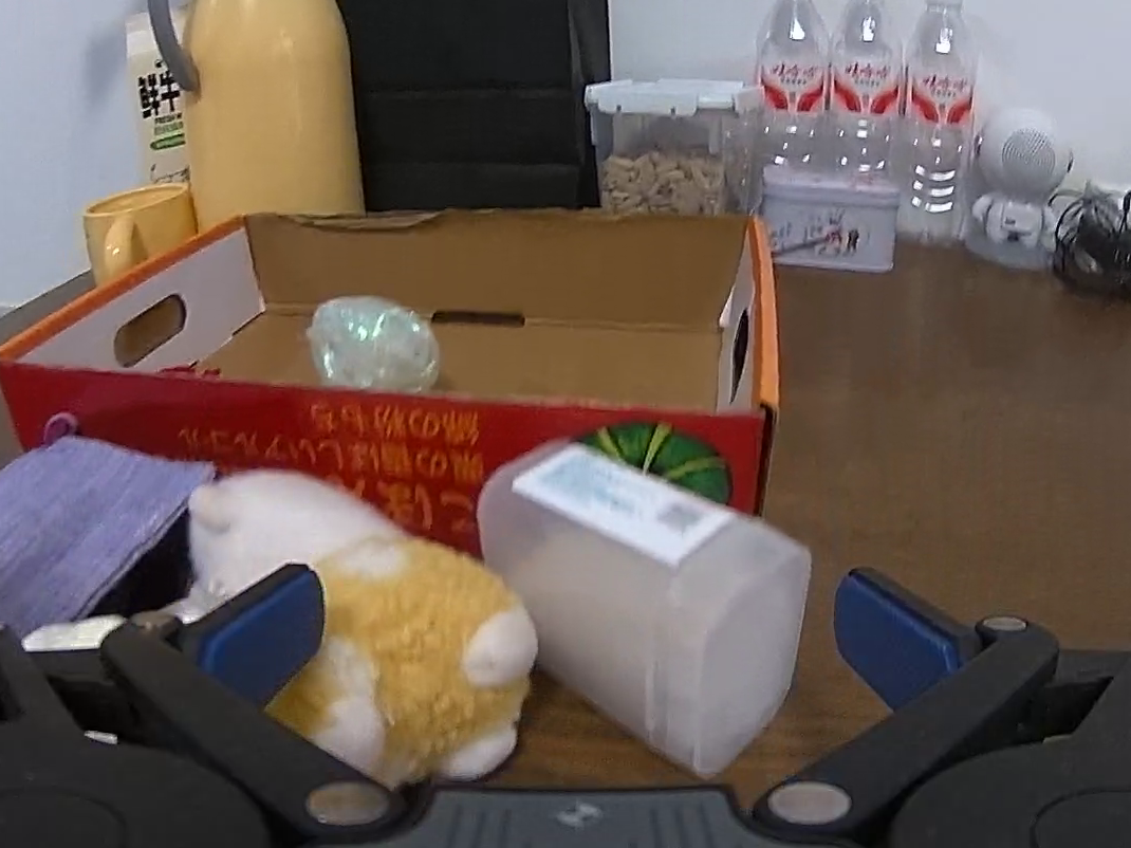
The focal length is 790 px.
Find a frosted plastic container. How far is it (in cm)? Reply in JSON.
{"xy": [645, 603], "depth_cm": 17.8}
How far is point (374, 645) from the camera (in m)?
0.156
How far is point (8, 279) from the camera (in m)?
1.037
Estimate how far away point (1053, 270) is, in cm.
57.7
